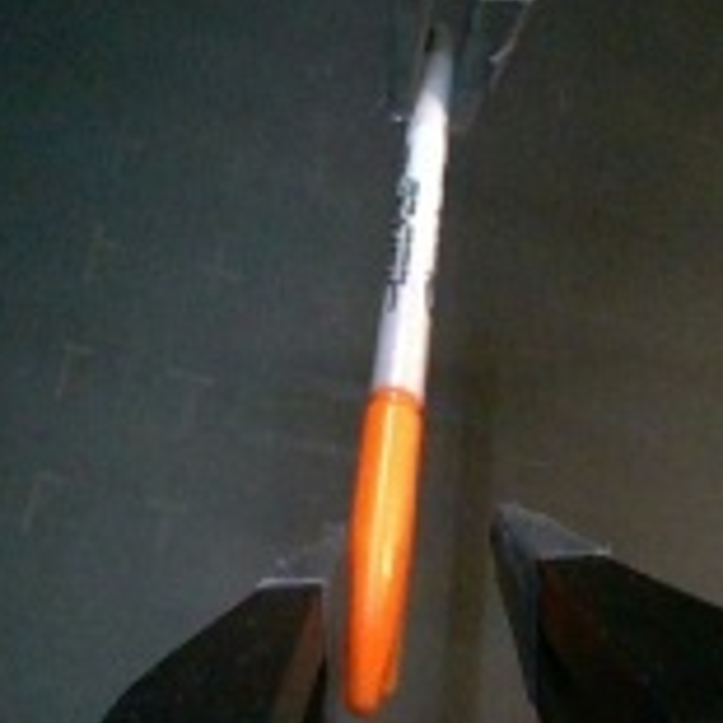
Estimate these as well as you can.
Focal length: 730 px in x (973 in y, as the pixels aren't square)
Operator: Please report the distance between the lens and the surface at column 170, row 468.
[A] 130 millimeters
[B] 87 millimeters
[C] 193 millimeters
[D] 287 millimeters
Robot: D
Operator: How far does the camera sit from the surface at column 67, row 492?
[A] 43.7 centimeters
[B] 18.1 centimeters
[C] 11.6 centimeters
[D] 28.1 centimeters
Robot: D
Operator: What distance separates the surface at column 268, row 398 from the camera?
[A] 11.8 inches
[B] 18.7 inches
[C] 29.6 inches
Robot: A
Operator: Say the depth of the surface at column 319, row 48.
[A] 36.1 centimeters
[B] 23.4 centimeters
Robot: A
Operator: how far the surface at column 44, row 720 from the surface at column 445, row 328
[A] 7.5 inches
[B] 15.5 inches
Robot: A
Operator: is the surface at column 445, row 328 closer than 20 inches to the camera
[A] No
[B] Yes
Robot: B
